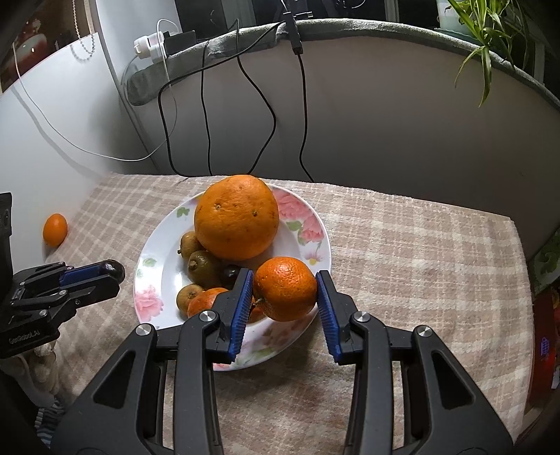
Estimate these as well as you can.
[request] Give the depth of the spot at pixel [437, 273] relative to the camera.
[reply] Somewhere near 15.3 centimetres.
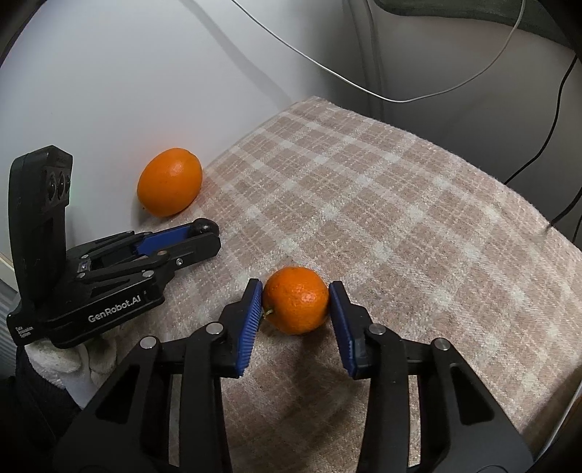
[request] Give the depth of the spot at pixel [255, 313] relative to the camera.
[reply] Somewhere near 9.6 centimetres.
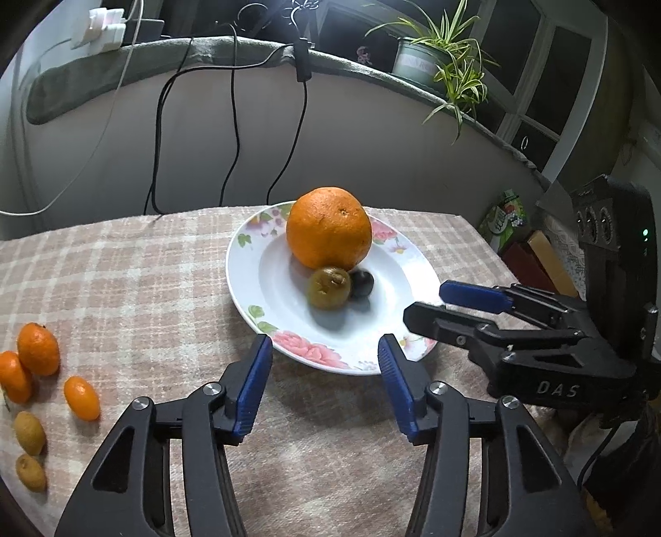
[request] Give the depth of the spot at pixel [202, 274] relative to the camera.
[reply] Somewhere near 19.0 centimetres.
